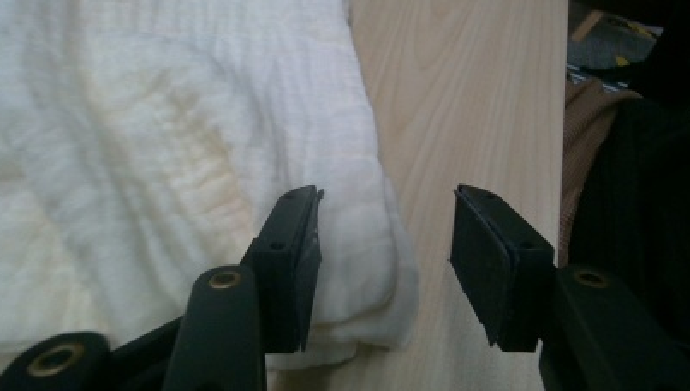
Question: Say whether the point at (454, 14) sits closer to the lens than the point at (192, 240) does. Yes or no?
Answer: No.

Question: Which of these is closer to the viewer: the point at (437, 208) or the point at (326, 326)?
Answer: The point at (326, 326).

Question: Please tell me the depth of the point at (406, 294) as seen from the camera. A rough figure will do. Say it as you would aloud.
Answer: Twelve centimetres.

Question: Report the depth value at the point at (475, 88). A rough figure will do. Say it as you would aloud.
Answer: Seventeen centimetres.

Question: Distance of the point at (285, 64) from the lens? A rough figure will do. Say it as you would aloud.
Answer: Sixteen centimetres.

